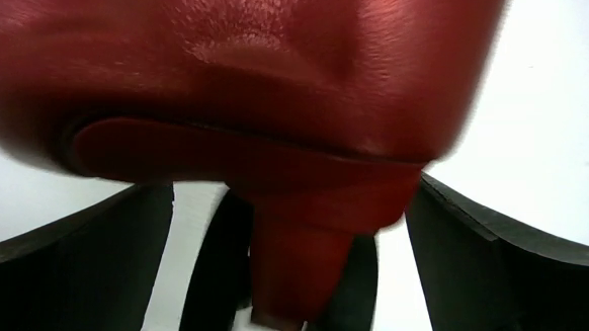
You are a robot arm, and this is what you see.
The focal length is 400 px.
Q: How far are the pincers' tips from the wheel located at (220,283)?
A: 53 mm
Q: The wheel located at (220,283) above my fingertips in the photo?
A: no
